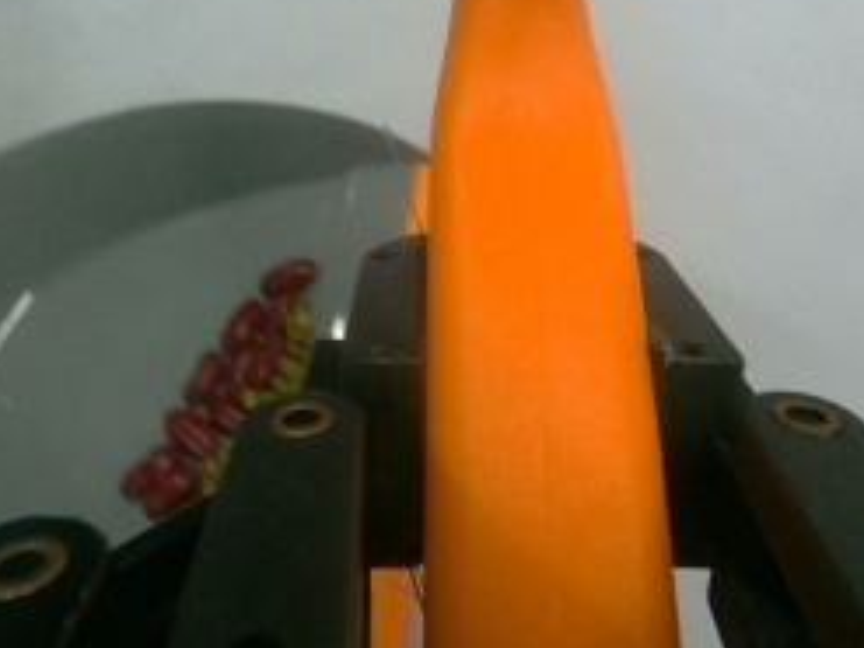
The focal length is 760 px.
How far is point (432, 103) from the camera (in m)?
0.252
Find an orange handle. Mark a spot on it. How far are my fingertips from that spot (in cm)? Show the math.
Where the fingertips would meet: pixel (499, 313), depth: about 11.2 cm
Orange handle: pixel (547, 509), depth: about 7.0 cm
Forward = object depth - fingertip depth = 7.0 - 11.2 = -4.2 cm
Right of the fingertips: about 0.1 cm
Down from the fingertips: about 1.5 cm
Straight-line distance = sqrt(forward^2 + right^2 + down^2) = sqrt((-4.2)^2 + 0.1^2 + 1.5^2) = 4.5 cm
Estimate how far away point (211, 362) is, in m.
0.207
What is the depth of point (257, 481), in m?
0.064
